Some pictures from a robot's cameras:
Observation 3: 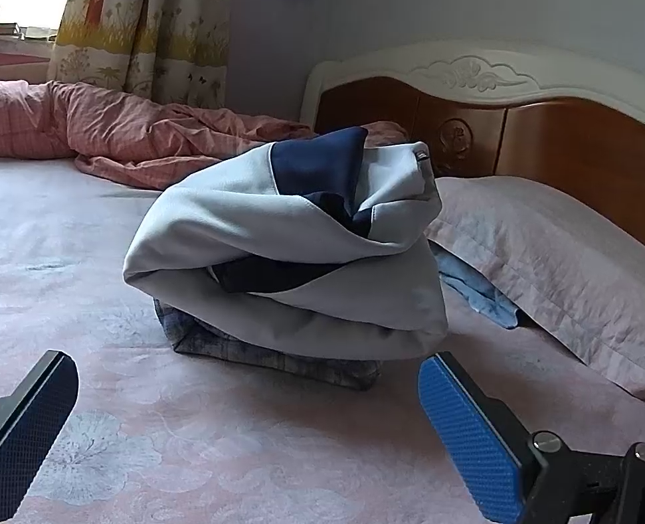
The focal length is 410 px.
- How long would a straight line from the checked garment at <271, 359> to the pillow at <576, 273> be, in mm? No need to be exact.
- Just about 374 mm.
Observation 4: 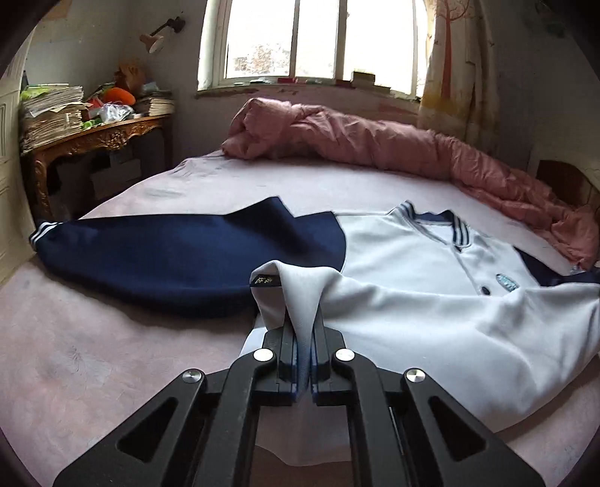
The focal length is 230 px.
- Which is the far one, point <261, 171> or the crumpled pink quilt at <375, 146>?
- The crumpled pink quilt at <375, 146> is further.
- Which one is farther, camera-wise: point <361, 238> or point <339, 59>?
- Point <339, 59>, I'd say.
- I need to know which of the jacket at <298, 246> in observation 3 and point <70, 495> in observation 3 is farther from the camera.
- My answer is the jacket at <298, 246> in observation 3.
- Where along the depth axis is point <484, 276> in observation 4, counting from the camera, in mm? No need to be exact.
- I'd say 279 mm.
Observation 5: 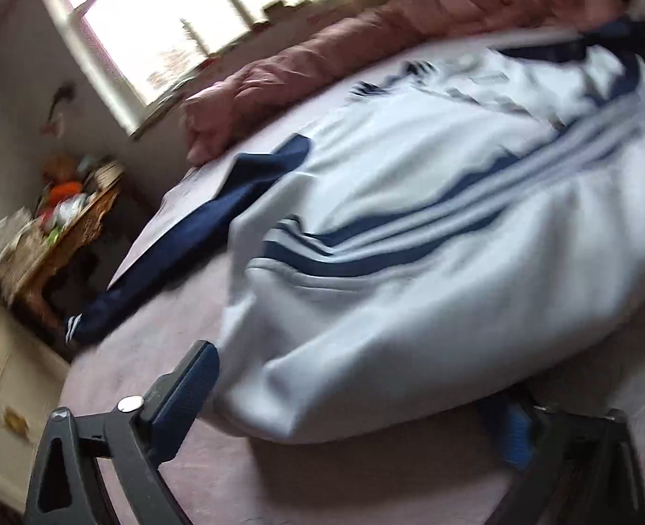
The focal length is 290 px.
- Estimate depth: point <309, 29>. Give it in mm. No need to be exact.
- The depth is 966 mm.
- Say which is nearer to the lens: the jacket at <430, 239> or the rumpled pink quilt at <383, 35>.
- Going with the jacket.
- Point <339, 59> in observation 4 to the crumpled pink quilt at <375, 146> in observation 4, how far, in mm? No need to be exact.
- It's about 733 mm.
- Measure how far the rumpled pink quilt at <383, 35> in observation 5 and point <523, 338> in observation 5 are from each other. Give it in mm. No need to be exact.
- 1094 mm
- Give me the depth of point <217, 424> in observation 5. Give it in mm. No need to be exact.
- I'd say 110 mm.
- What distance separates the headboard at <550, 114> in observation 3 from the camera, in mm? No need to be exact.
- It's 818 mm away.
